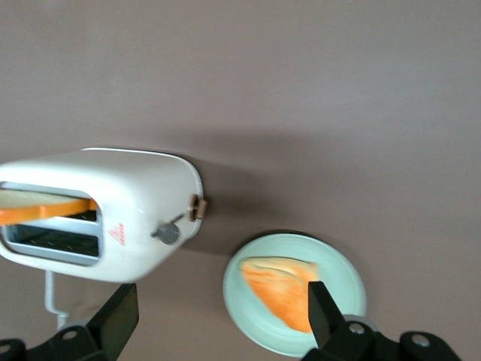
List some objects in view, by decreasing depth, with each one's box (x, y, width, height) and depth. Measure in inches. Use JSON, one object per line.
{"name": "light green plate", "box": [223, 233, 143, 124], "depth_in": 18.0}
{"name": "bread slice", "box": [240, 257, 79, 75], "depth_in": 15.7}
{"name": "white toaster", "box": [0, 148, 206, 135], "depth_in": 12.1}
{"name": "bread slice", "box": [0, 190, 96, 36], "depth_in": 10.2}

